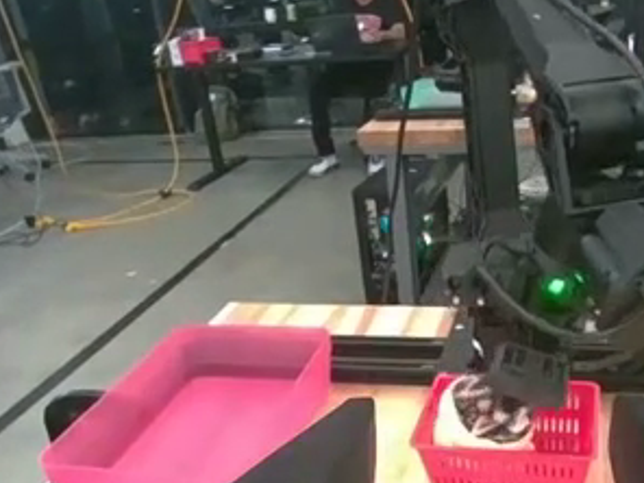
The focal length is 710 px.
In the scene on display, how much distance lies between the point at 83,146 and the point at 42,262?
210.1 centimetres

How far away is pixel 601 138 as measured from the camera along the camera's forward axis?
429mm

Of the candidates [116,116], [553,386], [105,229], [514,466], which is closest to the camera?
[553,386]

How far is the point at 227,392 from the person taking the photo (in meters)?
0.819

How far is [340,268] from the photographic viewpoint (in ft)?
11.410

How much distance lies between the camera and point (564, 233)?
0.455m

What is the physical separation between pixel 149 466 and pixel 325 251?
9.966ft

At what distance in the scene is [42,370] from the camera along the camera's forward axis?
3.007m

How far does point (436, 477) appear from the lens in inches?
23.33

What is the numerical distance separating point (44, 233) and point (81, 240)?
1.151 feet

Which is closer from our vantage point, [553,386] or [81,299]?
[553,386]

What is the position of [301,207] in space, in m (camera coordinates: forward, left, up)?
(4.514, 0.112, 0.202)

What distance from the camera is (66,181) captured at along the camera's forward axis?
588.5 cm

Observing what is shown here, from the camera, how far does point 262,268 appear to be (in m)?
3.628

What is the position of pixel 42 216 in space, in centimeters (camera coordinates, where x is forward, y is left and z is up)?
(506.1, 182.7, 14.9)

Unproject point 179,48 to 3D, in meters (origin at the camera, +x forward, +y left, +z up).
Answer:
(5.307, 0.971, 1.342)

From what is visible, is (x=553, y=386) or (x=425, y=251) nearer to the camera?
(x=553, y=386)

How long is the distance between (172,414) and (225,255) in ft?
10.212

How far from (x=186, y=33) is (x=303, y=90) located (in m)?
0.962

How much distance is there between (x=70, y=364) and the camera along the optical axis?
3005mm

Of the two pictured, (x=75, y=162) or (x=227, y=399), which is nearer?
(x=227, y=399)

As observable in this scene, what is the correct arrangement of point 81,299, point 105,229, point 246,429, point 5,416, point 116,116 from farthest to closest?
point 116,116
point 105,229
point 81,299
point 5,416
point 246,429

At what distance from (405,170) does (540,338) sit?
1.767 meters
